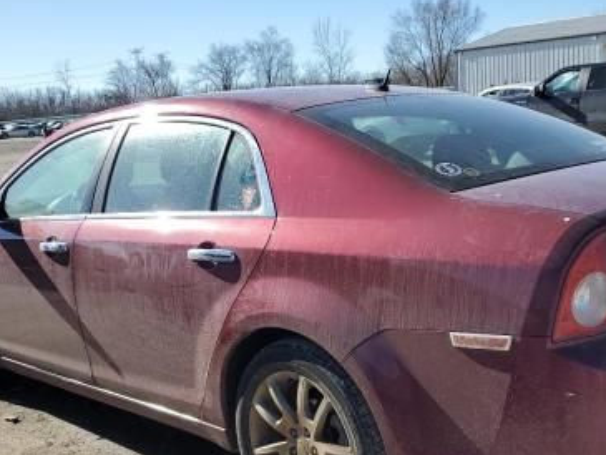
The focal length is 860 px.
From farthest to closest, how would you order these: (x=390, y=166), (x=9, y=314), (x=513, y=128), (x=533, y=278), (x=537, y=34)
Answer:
(x=537, y=34) > (x=9, y=314) > (x=513, y=128) > (x=390, y=166) > (x=533, y=278)

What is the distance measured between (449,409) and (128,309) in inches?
63.0

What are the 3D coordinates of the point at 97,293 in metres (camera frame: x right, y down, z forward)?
(-0.87, 0.28, 3.71)

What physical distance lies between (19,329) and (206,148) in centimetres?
161

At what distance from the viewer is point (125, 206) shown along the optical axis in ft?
12.1

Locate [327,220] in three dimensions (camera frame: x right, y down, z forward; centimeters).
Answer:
(8, -2, 282)

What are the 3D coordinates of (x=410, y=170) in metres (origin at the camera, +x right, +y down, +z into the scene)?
(0.35, -0.18, 2.78)

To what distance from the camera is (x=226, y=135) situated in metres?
3.37

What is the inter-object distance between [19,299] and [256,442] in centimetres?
176

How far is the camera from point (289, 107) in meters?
3.31

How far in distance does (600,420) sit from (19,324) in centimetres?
307

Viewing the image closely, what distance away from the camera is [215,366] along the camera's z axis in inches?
124

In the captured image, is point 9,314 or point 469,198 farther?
point 9,314

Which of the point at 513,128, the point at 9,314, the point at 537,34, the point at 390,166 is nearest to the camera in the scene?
the point at 390,166

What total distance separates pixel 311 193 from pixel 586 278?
1.01 m

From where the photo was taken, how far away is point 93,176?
3934 millimetres

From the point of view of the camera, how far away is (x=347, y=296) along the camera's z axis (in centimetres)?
265

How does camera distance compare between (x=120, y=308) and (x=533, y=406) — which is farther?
(x=120, y=308)

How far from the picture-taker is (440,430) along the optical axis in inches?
96.4

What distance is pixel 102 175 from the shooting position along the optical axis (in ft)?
12.7

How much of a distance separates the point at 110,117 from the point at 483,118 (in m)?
1.69

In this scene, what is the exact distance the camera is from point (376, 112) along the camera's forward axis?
3338 mm

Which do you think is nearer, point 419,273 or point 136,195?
point 419,273
